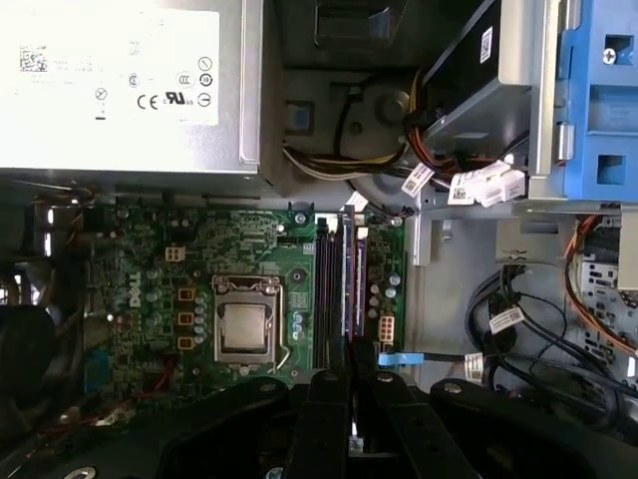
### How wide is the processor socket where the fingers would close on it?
4.9 cm

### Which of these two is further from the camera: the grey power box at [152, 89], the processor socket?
the processor socket

